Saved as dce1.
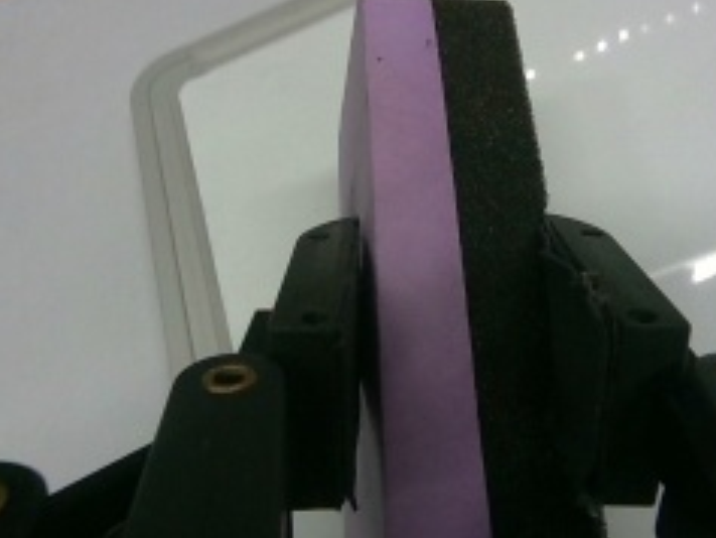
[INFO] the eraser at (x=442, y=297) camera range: 0.089 m.
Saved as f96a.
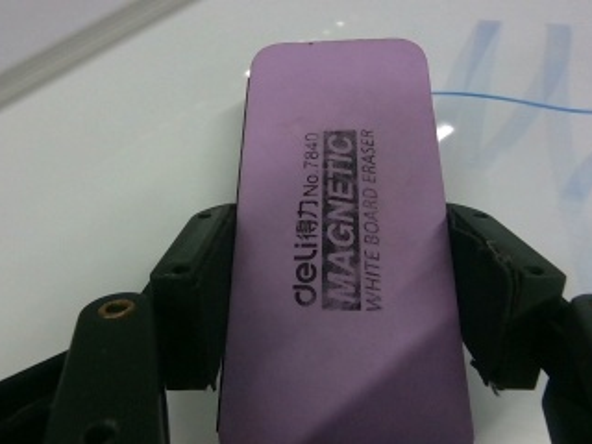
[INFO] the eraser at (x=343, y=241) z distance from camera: 0.084 m.
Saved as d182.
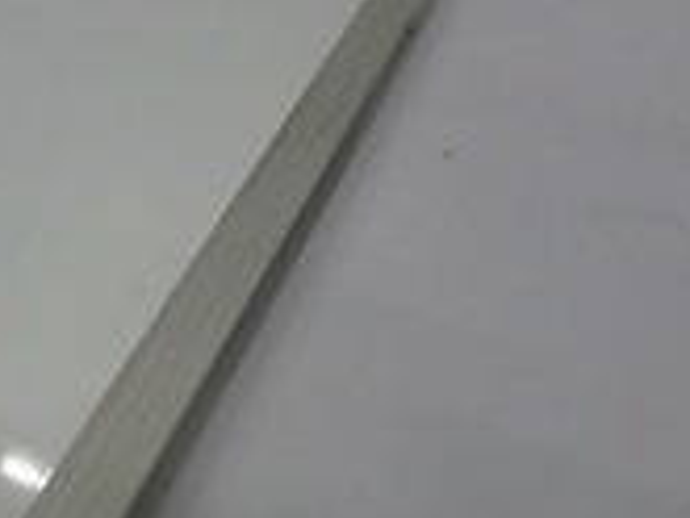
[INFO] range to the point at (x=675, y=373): 0.198 m.
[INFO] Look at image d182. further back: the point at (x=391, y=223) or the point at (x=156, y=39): The point at (x=156, y=39).
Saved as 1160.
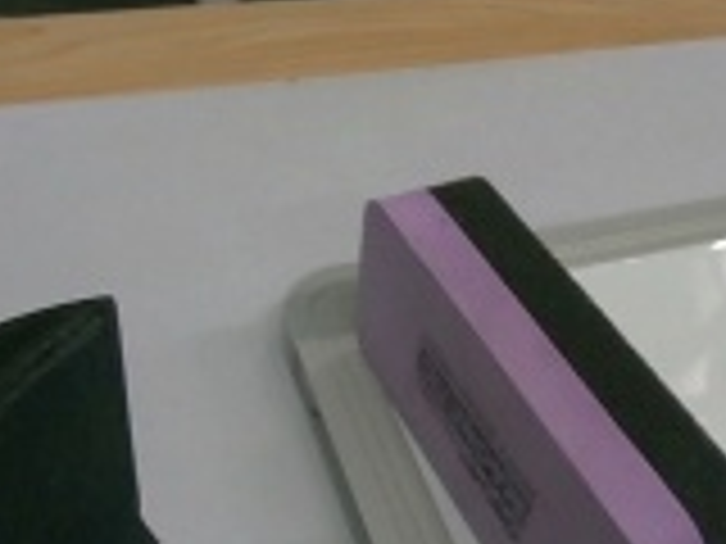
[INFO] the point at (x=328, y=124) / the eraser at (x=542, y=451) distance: 0.195 m.
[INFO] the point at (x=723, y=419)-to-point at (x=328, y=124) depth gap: 0.107 m.
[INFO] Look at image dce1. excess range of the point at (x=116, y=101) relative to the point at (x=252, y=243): 0.065 m.
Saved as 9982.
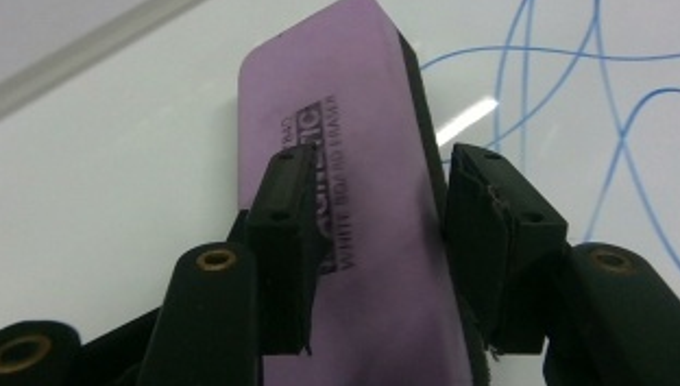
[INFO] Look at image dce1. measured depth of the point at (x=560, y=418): 0.086 m.
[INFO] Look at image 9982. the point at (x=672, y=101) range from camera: 0.160 m.
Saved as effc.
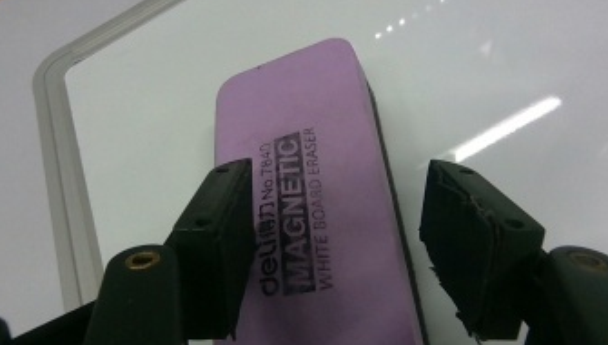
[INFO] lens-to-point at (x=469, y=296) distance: 0.075 m.
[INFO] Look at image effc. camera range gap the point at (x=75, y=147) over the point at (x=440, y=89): 0.033 m.
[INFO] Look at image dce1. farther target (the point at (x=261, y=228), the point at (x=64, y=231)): The point at (x=64, y=231).
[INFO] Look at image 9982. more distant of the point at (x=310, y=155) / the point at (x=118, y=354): The point at (x=310, y=155).
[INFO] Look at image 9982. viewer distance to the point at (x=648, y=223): 0.143 m.
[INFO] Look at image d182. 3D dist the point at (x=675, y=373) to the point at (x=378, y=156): 0.092 m.
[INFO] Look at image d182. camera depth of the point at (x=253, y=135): 0.244 m.
